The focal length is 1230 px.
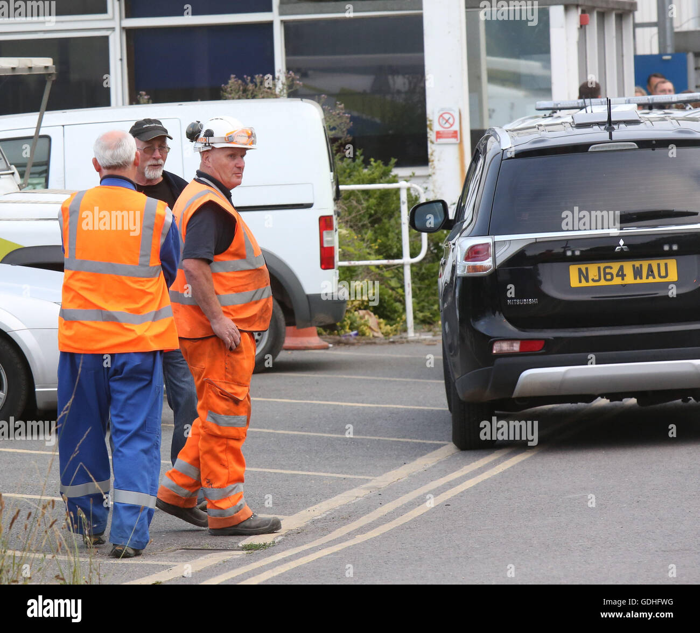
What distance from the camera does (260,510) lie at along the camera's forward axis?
652cm

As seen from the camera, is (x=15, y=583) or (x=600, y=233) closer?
(x=15, y=583)

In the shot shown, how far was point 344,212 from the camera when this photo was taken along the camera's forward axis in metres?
15.0

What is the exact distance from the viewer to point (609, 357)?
6988 millimetres

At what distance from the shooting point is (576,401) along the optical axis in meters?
7.45

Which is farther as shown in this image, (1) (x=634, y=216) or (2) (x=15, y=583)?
(1) (x=634, y=216)

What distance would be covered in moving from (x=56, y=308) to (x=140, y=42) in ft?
35.4

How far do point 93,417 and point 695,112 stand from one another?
14.5 feet

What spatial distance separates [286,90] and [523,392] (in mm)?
10400

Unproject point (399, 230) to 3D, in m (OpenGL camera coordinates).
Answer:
(0.61, 1.06, -15.15)

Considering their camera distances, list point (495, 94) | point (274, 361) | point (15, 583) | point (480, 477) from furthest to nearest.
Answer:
point (495, 94) > point (274, 361) > point (480, 477) > point (15, 583)

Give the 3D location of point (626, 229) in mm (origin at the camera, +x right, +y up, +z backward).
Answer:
(1567, 493, -6977)

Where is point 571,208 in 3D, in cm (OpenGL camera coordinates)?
(127, 62, -705)

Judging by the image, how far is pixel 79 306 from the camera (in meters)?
5.58

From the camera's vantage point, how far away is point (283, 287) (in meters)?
11.3

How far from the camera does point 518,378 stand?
7.01 metres

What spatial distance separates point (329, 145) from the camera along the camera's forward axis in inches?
458

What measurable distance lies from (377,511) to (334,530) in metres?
0.40

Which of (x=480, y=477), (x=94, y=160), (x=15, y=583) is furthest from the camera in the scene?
(x=480, y=477)

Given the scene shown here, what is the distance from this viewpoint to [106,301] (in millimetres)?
5551

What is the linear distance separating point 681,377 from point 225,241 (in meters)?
2.85

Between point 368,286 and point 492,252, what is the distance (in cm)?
710

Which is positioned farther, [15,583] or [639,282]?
[639,282]
